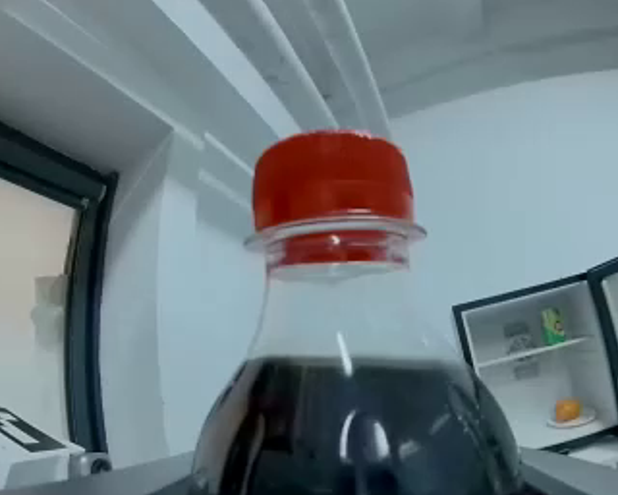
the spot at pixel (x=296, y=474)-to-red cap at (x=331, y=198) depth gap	24 mm
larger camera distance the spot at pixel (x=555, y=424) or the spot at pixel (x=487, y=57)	the spot at pixel (x=487, y=57)
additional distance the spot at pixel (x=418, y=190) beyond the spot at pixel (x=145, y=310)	860 mm
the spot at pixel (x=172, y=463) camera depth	96 mm
